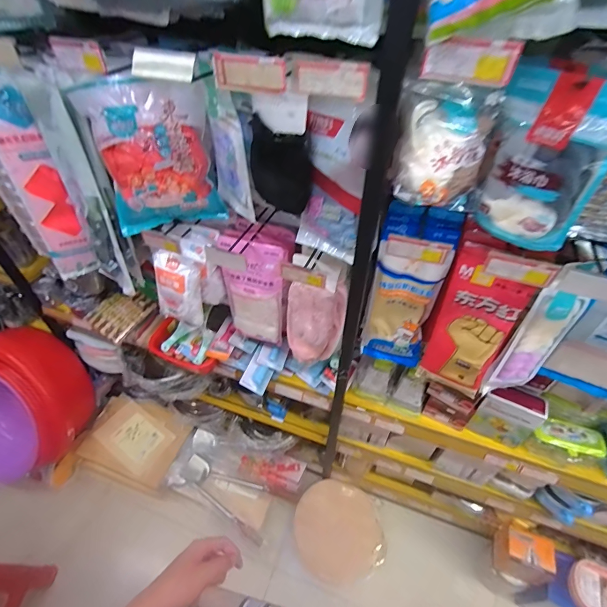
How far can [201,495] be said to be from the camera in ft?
4.452

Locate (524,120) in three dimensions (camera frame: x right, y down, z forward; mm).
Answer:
(299, -248, 472)

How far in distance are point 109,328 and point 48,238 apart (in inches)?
15.02

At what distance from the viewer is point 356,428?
119.8 centimetres

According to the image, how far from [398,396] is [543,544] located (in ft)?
2.355

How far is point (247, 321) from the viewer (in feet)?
3.342

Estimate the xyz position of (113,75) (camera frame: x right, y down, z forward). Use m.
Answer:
(-0.351, -0.421, 0.646)

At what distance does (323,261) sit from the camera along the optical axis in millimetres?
817

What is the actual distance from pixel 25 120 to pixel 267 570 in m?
1.571

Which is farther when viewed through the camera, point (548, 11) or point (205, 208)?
point (205, 208)

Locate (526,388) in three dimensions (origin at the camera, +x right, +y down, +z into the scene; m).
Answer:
(0.587, 0.225, 0.921)

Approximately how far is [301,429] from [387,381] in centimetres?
45.8

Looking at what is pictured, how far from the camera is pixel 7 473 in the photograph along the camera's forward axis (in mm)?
1438

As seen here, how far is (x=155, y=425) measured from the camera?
58.46 inches

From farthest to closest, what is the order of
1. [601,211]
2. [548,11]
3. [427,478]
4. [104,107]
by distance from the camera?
[427,478] > [104,107] > [601,211] > [548,11]

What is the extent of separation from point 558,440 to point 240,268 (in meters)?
0.914

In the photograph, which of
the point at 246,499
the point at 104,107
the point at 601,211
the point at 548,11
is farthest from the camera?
the point at 246,499

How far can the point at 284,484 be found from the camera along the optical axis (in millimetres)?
1351

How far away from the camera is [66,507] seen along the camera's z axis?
4.677 ft

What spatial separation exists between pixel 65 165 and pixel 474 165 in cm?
84.1

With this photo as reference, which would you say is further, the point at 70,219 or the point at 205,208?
the point at 70,219

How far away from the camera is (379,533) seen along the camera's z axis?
1.353 m

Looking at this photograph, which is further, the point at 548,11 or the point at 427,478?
the point at 427,478
